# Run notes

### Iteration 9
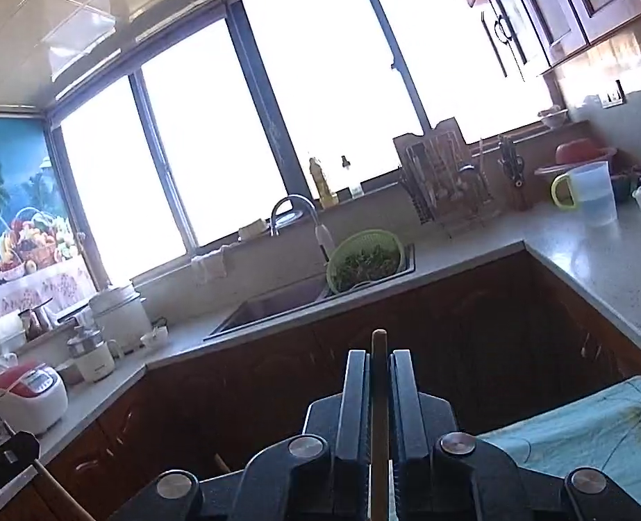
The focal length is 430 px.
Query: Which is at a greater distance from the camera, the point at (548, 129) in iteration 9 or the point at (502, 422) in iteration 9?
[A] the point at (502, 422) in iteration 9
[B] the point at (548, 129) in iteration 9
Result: B

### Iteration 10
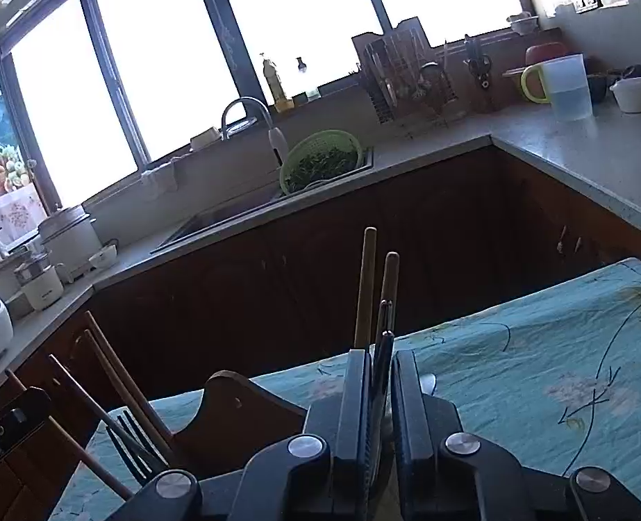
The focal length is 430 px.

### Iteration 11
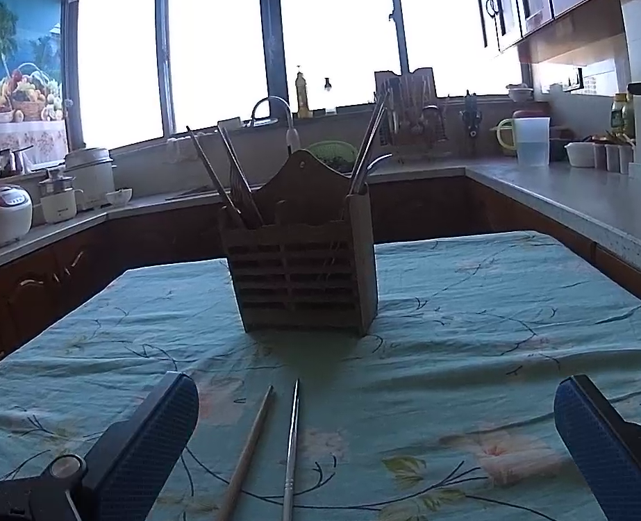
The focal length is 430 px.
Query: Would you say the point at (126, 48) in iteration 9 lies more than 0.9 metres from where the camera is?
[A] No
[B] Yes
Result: B
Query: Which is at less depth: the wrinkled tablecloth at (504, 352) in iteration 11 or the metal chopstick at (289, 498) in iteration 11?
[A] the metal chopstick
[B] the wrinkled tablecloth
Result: A
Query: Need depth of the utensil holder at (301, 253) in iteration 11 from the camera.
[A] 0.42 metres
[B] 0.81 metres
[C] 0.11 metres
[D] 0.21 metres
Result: A
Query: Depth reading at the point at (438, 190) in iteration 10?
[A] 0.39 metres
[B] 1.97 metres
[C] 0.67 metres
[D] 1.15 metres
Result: D
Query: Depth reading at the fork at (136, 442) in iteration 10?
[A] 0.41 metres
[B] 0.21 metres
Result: B
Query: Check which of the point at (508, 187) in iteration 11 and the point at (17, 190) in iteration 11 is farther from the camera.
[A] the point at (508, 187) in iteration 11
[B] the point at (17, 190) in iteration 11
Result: B
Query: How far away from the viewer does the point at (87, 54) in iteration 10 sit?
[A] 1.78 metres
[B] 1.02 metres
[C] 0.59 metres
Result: A
